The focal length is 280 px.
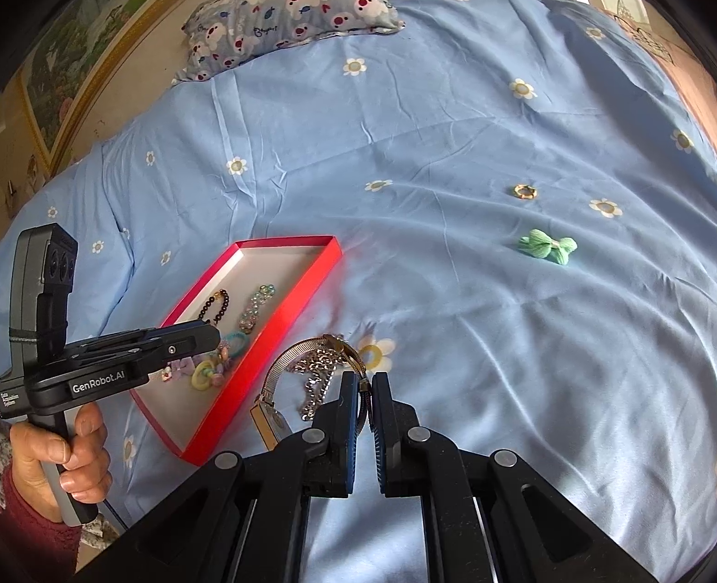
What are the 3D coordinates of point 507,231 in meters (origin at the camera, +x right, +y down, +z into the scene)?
(0.149, -0.062, 0.252)

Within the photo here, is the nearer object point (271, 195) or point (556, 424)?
point (556, 424)

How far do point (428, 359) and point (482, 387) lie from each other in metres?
0.046

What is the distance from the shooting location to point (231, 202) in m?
0.565

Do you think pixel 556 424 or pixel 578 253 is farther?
pixel 578 253

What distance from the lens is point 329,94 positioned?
1.552 ft

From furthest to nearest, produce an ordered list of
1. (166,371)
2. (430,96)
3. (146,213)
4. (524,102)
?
1. (146,213)
2. (430,96)
3. (524,102)
4. (166,371)

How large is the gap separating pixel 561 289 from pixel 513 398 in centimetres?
10.2

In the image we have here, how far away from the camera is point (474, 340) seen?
0.192 meters

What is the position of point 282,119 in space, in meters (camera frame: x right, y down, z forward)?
(-0.160, -0.367, 0.505)

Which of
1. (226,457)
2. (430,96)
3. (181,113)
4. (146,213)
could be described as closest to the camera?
(226,457)

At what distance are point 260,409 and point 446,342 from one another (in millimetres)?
141

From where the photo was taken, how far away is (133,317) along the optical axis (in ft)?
1.659

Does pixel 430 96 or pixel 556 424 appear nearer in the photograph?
pixel 556 424

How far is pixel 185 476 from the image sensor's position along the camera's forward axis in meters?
0.179

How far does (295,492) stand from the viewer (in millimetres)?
50

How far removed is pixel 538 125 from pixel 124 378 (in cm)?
58.8

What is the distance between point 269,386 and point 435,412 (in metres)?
0.103

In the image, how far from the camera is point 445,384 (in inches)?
6.95

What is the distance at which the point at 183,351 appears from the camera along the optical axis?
0.525ft

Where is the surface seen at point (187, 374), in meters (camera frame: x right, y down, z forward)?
(-0.200, 0.093, 0.276)

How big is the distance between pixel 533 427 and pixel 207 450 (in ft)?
0.804

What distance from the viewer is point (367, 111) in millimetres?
466
